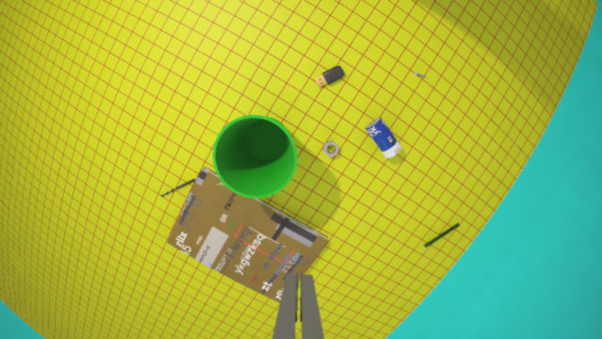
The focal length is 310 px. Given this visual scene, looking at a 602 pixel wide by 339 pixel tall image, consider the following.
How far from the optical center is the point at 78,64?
1.231 feet

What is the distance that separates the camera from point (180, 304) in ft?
1.612

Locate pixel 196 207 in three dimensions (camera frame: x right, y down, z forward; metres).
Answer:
(-0.151, 0.055, 0.424)

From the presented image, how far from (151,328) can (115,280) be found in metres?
0.126

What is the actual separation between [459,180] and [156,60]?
47.7 cm

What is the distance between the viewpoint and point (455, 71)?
38.3cm

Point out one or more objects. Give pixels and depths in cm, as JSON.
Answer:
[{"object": "nut", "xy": [333, 153], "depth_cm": 40.7}, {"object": "USB stick", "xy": [330, 76], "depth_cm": 38.0}, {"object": "cup", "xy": [255, 156], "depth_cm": 41.3}, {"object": "book", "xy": [244, 236], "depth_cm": 43.6}, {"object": "battery", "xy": [383, 137], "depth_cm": 38.4}]

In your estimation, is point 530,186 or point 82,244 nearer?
point 82,244

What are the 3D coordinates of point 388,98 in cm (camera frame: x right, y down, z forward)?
(11.7, -9.6, 39.5)

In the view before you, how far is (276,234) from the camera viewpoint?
1.428 feet

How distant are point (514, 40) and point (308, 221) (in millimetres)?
428

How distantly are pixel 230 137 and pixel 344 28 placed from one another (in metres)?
0.203

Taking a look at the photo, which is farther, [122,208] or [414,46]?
[122,208]

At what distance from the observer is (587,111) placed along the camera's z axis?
0.993 meters

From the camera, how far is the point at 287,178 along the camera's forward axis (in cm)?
31.8

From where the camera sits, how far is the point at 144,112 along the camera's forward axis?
0.399 metres

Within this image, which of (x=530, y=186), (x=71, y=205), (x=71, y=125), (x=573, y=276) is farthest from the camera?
(x=573, y=276)

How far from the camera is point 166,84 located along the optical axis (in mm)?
389
